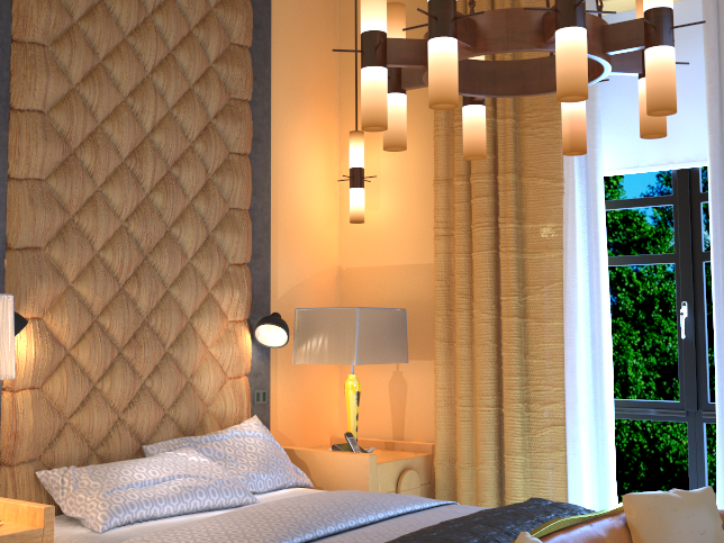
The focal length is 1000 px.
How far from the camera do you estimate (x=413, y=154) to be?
578 cm

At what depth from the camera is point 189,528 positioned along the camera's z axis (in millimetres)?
3665

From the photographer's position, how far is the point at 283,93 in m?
5.68

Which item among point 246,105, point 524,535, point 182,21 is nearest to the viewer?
point 524,535

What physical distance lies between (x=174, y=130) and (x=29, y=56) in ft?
2.84

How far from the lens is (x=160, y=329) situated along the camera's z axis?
4704 mm

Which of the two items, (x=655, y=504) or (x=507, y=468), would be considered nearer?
(x=655, y=504)

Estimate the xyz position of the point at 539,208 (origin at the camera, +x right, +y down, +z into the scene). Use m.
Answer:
(0.91, -0.32, 5.14)

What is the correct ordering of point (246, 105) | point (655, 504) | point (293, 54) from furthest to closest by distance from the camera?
point (293, 54), point (246, 105), point (655, 504)

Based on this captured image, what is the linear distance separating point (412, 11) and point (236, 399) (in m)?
2.49

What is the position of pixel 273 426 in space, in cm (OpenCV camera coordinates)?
(-49, 85, 549)

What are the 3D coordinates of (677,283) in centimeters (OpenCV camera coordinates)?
(160, 6, 514)

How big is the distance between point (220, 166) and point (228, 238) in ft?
1.23

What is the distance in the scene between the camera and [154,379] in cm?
466

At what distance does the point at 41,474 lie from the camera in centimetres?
408

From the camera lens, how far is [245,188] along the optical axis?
5.22 metres

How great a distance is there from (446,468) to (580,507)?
4.38ft

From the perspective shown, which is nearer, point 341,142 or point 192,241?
point 192,241

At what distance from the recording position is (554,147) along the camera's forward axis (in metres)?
5.11

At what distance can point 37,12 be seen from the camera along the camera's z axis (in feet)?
13.6

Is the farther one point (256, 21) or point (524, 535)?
point (256, 21)

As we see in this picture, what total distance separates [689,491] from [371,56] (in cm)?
206

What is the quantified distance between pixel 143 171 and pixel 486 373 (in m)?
2.02
